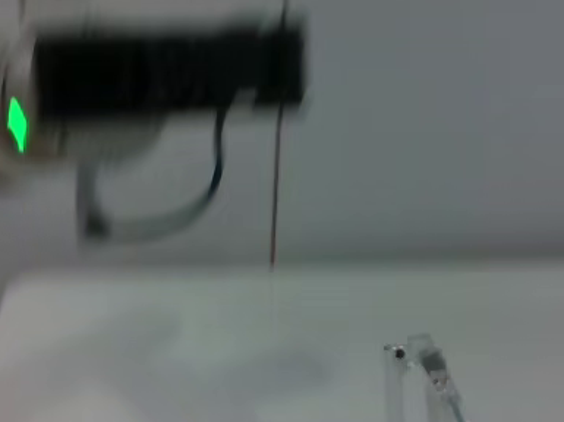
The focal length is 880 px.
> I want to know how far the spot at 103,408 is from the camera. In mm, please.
553 mm.
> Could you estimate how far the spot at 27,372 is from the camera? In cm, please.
57.9 cm.
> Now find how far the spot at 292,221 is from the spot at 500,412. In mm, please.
241 mm.
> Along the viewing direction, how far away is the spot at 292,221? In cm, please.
73.1 cm.
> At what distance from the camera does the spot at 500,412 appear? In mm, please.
572 mm.
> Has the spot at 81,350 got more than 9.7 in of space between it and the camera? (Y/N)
Y.
